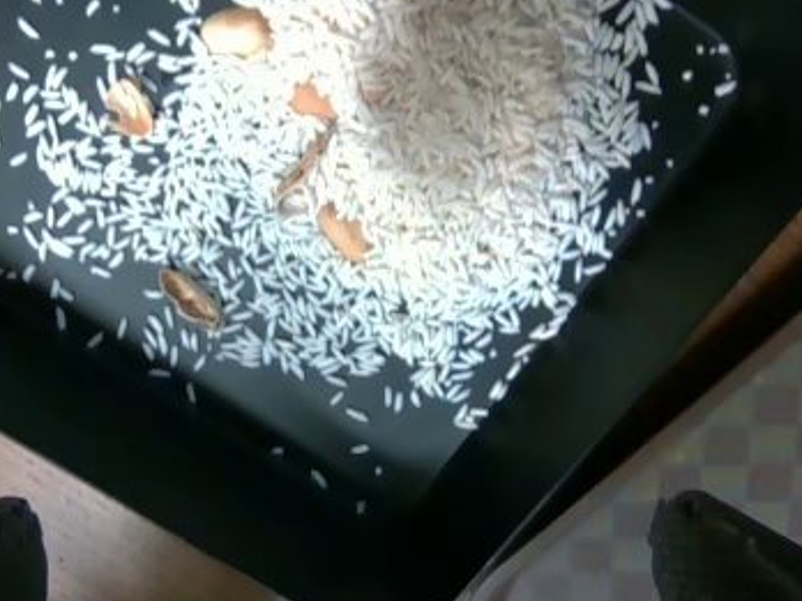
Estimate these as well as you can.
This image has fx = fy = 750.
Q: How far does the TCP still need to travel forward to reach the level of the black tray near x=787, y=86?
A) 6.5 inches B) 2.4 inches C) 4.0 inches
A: C
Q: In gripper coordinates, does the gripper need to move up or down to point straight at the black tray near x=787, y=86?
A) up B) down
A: A
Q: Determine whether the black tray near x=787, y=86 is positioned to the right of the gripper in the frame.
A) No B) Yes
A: B
